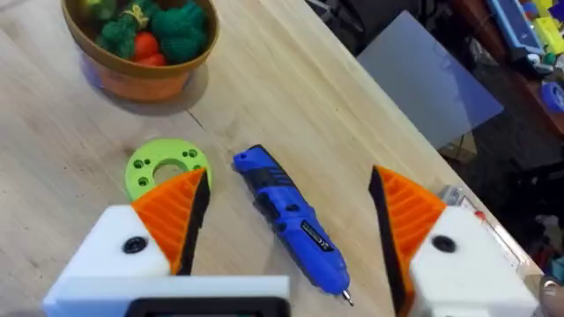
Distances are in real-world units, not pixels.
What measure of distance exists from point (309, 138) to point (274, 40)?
0.559 feet

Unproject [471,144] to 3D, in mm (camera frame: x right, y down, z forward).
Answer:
(1074, -52, 1858)

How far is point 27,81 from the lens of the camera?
1.085 feet

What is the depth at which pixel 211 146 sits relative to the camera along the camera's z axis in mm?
399

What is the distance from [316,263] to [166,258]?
0.281 meters

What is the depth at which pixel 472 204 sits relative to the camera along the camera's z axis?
1.736 feet

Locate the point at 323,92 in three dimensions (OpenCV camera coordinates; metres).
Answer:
(0.061, -0.100, 0.519)

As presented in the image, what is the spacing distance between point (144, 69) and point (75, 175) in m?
0.132

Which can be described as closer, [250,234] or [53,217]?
[53,217]

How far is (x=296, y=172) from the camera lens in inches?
17.46

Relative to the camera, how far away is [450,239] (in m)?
0.120

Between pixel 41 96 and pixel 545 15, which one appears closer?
pixel 41 96

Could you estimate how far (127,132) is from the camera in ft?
1.176

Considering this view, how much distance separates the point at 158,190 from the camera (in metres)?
0.153

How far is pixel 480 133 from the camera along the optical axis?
2262 mm

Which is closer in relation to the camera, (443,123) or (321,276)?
(321,276)

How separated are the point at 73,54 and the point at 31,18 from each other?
0.185 feet
